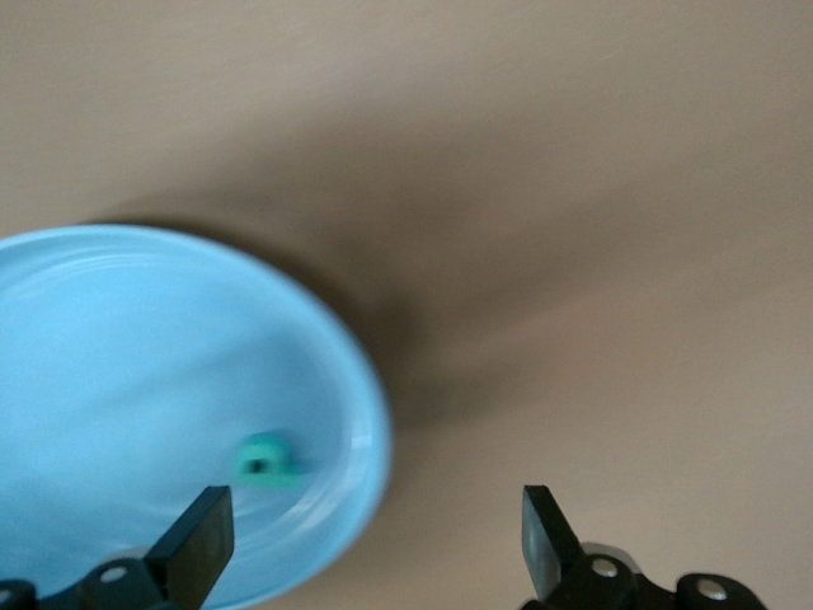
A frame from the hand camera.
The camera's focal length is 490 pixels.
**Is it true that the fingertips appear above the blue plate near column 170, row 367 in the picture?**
No.

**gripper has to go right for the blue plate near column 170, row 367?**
no

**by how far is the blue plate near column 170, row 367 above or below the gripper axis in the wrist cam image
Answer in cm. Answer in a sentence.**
In the wrist view, the vertical jog that puts the tool tip in line with the blue plate near column 170, row 367 is 3.4 cm up.

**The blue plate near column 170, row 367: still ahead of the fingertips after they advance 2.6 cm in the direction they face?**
yes

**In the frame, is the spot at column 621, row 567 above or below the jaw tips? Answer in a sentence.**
In the frame, the spot at column 621, row 567 is below the jaw tips.

